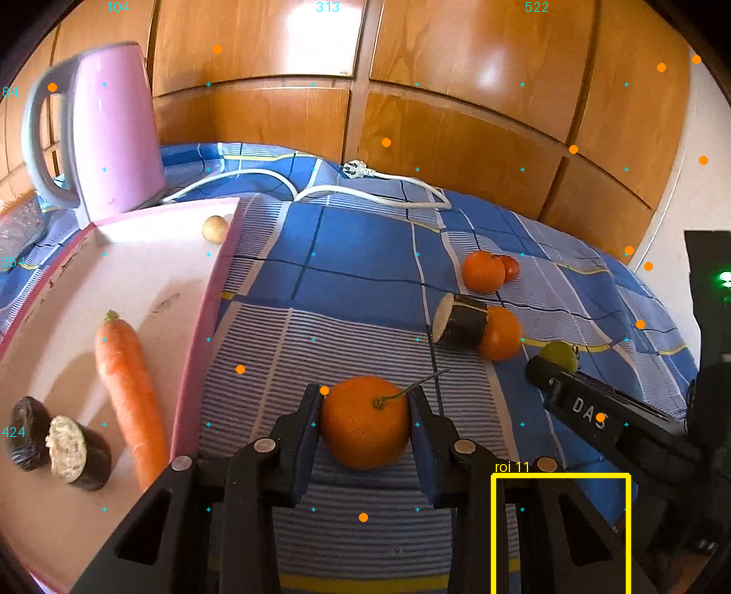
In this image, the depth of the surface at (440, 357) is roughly 17.3 cm.
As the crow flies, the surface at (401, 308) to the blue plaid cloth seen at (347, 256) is 6.8 cm.
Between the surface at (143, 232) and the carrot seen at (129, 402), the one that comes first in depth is the carrot seen at (129, 402).
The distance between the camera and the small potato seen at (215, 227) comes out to 20.1 cm.
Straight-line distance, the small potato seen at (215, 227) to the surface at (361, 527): 22.9 cm.
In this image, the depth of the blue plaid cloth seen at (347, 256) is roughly 23.2 cm.
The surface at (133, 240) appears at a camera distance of 20.1 cm.
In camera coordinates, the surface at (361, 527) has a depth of 9.2 cm.
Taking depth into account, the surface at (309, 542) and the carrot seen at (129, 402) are 9.5 cm apart.
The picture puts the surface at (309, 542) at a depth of 8.4 cm.
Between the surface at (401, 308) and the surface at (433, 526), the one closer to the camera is the surface at (433, 526).
